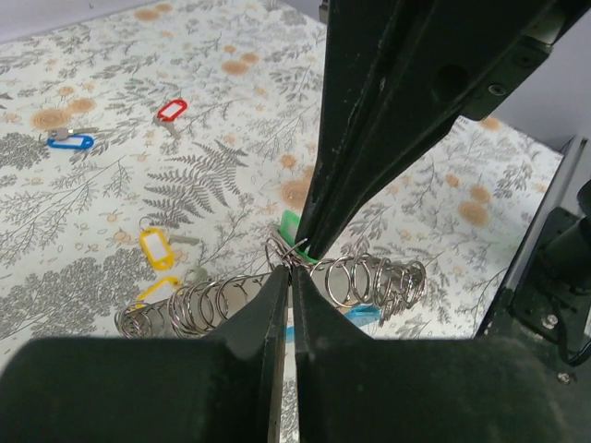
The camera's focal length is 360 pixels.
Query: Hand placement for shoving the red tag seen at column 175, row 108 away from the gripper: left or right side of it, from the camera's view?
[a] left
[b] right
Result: [b]
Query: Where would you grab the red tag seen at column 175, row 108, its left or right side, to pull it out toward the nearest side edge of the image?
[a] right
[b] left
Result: [b]
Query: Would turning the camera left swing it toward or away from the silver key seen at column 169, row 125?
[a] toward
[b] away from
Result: [a]
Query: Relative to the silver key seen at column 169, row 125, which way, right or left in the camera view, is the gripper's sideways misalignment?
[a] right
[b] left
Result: [a]
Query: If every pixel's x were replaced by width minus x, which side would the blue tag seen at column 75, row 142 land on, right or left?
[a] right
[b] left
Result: [a]
